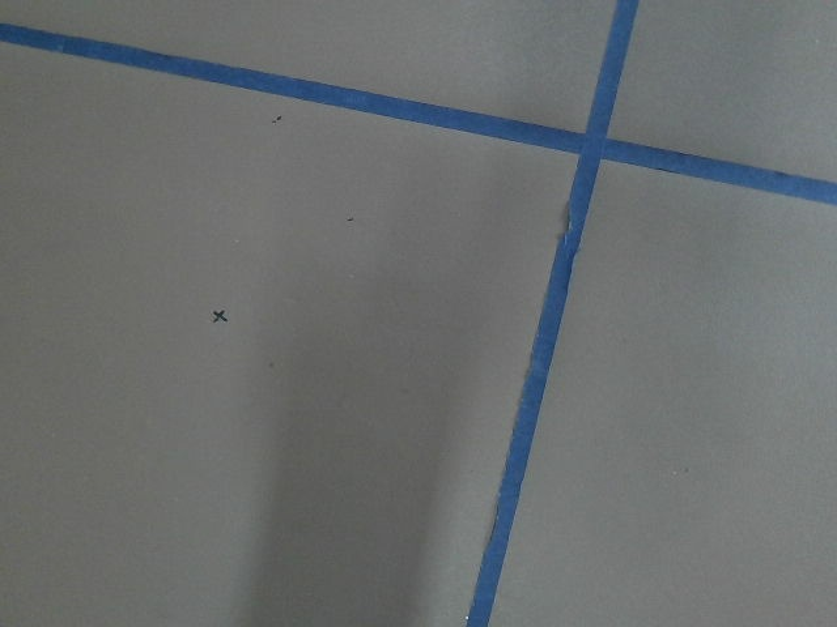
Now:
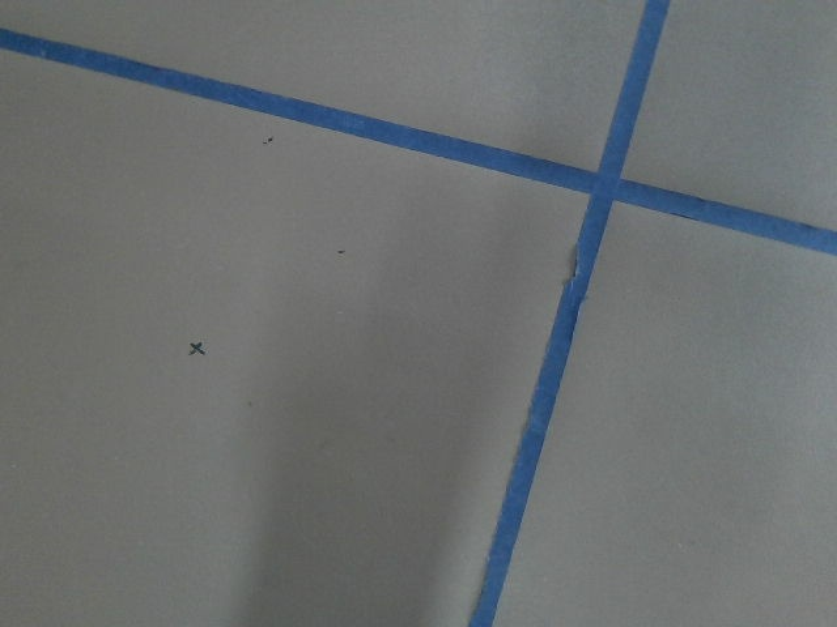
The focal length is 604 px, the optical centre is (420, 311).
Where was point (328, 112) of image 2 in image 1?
[332, 90]
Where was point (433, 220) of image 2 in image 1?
[434, 185]
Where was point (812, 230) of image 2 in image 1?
[785, 177]
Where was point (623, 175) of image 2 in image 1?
[609, 135]
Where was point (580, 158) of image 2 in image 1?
[568, 121]
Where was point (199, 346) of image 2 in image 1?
[222, 314]
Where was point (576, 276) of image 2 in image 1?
[569, 230]
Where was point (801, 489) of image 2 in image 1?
[784, 416]
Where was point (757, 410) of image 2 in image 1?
[741, 346]
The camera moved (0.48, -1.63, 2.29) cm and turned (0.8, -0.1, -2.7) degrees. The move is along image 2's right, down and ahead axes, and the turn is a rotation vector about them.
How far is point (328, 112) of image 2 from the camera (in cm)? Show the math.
In image 1: (332, 90)
Lens distortion: small
Corrected for the turn = (332, 90) rotated by (-0.8, 0.1, 2.7) degrees = (344, 96)
Shift in x = 344 - 328 = 16 px
Pixels from centre = 344 - 420 = -76 px
Depth = (focal length * move right - pixels from centre * move ahead) / shift = (604 * 0.48 - (-76) * 2.29) / 16 = (289.92 - (-174.04)) / 16 = 463.96 / 16 = 29.0 cm
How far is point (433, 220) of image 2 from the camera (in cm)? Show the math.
In image 1: (434, 185)
Lens distortion: small
Corrected for the turn = (434, 185) rotated by (-0.8, 0.1, 2.7) degrees = (441, 195)
Shift in y = 195 - 220 = -25 px
Pixels from centre = 195 - 311 = -116 px
Depth = (focal length * move down - pixels from centre * move ahead) / shift = (604 * (-1.63) - (-116) * 2.29) / (-25) = (-984.52 - (-265.64)) / (-25) = -718.88 / (-25) = 28.8 cm
